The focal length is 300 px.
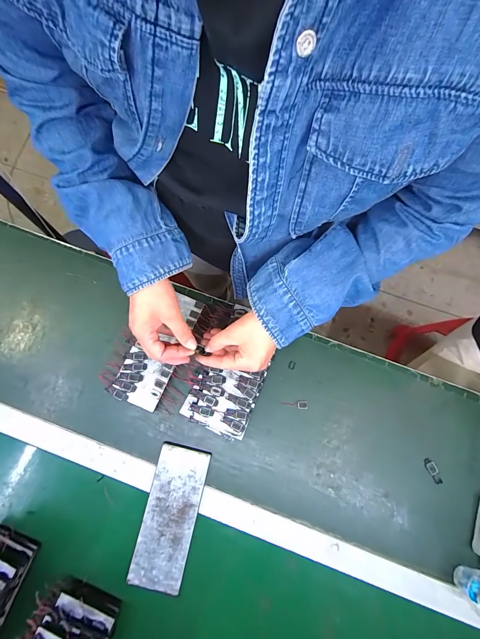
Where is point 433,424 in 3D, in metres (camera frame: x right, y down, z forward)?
(0.330, 0.178, 0.517)

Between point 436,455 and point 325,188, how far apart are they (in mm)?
497

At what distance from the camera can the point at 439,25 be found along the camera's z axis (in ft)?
0.49

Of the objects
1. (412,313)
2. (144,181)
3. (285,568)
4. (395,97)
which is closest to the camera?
(395,97)

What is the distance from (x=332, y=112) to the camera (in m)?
0.19

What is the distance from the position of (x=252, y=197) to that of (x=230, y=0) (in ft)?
0.34

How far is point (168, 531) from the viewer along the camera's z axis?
1.542 feet

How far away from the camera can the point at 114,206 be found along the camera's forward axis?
1.149ft

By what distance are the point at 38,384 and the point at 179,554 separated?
0.36 m

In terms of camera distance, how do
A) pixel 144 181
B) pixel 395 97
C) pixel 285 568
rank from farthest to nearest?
pixel 285 568 → pixel 144 181 → pixel 395 97

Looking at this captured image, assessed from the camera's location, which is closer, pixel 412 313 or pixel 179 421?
pixel 179 421

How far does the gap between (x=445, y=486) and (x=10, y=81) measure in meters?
0.78

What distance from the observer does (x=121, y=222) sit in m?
0.35

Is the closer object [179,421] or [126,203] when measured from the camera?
[126,203]

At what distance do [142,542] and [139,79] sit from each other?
571 mm

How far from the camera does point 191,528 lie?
470 millimetres

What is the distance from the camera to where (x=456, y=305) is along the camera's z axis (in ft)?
4.25

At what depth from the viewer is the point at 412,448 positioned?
51.0 centimetres

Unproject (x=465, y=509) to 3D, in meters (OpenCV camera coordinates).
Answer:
(0.361, 0.305, 0.486)

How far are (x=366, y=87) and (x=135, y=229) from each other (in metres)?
0.26

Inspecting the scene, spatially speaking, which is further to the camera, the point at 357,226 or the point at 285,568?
the point at 285,568

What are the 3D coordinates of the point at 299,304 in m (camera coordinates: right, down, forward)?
(0.072, -0.019, 0.366)

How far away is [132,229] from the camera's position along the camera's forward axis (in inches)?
13.76
